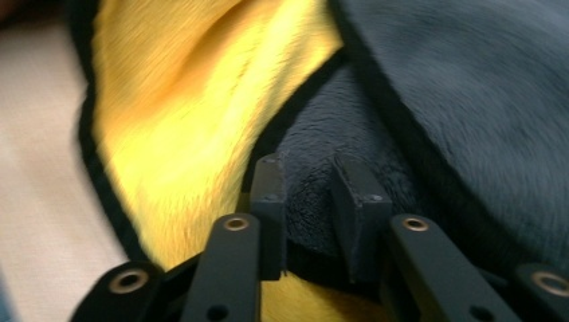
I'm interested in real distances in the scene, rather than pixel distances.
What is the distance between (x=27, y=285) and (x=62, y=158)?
0.178 feet

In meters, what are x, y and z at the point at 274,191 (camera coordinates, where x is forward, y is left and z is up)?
(0.077, 0.002, -0.008)

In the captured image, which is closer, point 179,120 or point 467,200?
point 467,200

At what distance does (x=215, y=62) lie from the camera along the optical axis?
13.4 centimetres

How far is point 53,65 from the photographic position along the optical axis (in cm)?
16.1

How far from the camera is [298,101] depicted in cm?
12.9

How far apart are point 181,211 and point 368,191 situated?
6.0 cm

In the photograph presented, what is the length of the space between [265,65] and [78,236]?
4.21 inches

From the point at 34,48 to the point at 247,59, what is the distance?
0.439ft

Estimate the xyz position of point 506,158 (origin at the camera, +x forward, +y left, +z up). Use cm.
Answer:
(10.2, -7.9, 0.1)

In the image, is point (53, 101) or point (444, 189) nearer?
point (444, 189)

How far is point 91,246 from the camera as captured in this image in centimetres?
11.6

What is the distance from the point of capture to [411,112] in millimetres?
112

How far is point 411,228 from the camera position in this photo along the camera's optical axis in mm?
68

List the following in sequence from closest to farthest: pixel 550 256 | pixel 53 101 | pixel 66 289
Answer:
1. pixel 550 256
2. pixel 66 289
3. pixel 53 101

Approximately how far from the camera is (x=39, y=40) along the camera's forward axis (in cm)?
17.0

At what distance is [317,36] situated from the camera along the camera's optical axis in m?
0.146

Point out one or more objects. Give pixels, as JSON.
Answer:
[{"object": "cloth", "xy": [471, 81]}]
